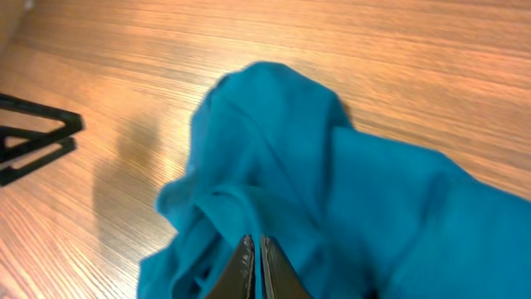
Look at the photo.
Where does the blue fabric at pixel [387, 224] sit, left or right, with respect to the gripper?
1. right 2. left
1.
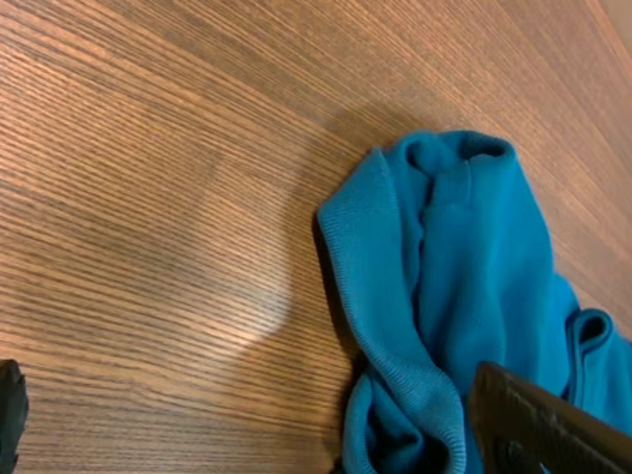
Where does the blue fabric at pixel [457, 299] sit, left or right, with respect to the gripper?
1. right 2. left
1.
